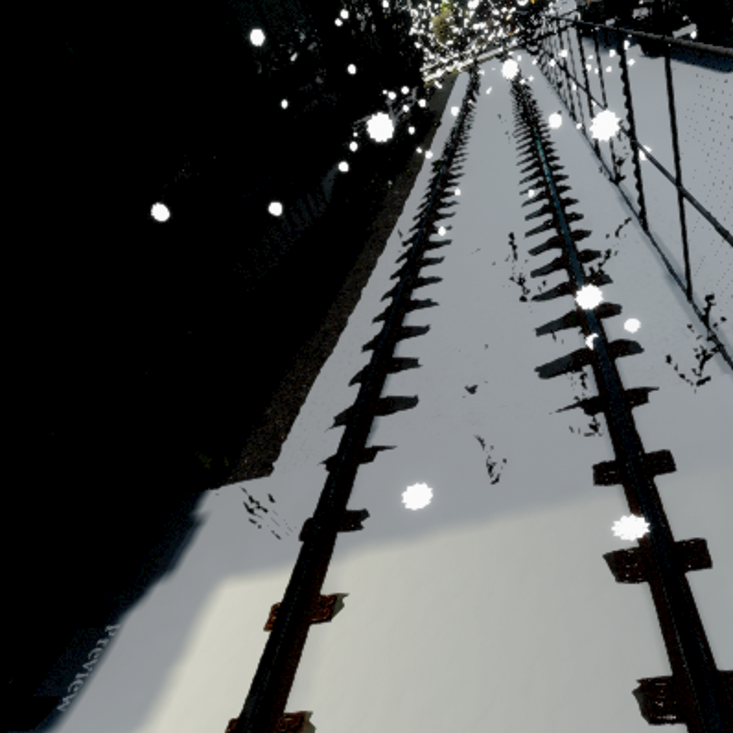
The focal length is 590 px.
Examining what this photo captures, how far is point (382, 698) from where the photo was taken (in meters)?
2.75

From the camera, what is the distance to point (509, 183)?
36.2 feet

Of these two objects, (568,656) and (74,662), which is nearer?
(568,656)

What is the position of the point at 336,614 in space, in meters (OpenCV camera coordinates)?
(-0.17, 1.47, 3.36)

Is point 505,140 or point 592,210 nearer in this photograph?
point 592,210

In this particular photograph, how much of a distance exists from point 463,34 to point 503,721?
277 feet

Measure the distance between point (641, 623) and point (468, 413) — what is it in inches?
95.6

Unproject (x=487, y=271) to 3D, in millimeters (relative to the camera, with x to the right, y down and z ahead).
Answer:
(1562, -1171, 7553)

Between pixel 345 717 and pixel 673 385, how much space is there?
309 centimetres

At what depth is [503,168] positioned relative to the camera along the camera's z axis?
1227cm

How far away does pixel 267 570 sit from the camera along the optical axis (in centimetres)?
397

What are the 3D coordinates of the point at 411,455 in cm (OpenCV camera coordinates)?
(36, 70, 450)

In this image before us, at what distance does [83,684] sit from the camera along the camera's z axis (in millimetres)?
3720

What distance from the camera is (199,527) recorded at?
188 inches

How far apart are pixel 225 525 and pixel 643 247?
5.15 meters

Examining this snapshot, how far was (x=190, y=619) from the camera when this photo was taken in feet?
12.6

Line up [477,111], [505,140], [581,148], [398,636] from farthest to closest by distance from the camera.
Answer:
[477,111], [505,140], [581,148], [398,636]

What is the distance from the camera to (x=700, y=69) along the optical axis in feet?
51.5

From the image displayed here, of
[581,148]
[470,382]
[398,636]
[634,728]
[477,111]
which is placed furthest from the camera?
[477,111]

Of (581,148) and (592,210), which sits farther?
(581,148)

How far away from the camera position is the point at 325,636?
10.7 ft

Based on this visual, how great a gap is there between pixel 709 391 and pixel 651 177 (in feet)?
19.5

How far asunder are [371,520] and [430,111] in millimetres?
26123
